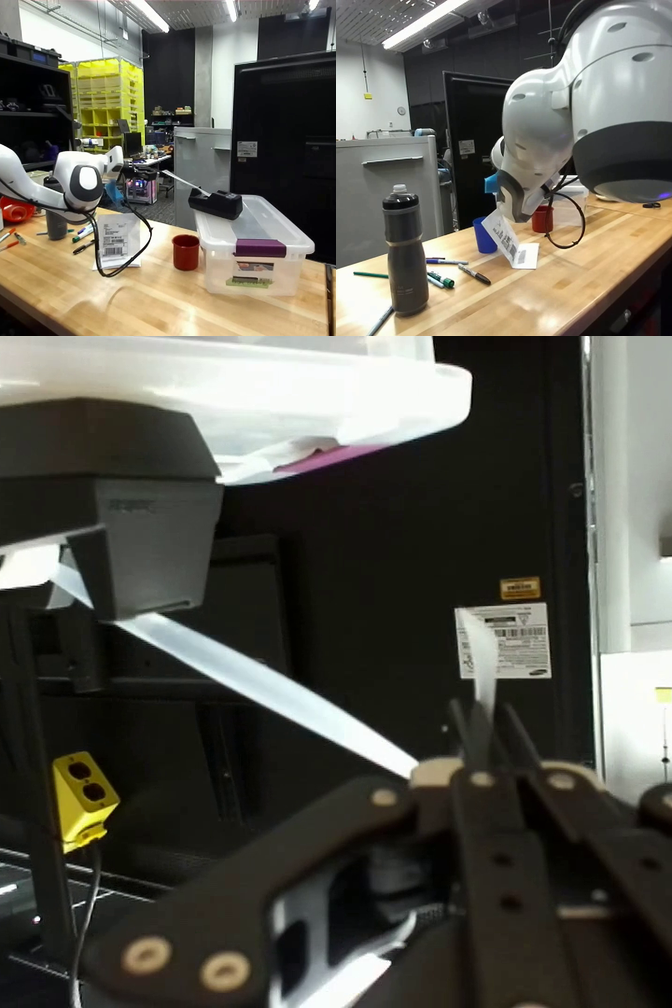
Prompt: What is the true 3D distance from pixel (137, 971) to pixel (351, 491)?
Response: Looks like 0.677 metres.

Prompt: Estimate how far from the lens pixel (530, 958) is.
Response: It's roughly 0.075 metres from the lens.

Prompt: From the camera's point of view, is pixel (268, 924) or pixel (519, 406) farther away?
Response: That would be pixel (519, 406).

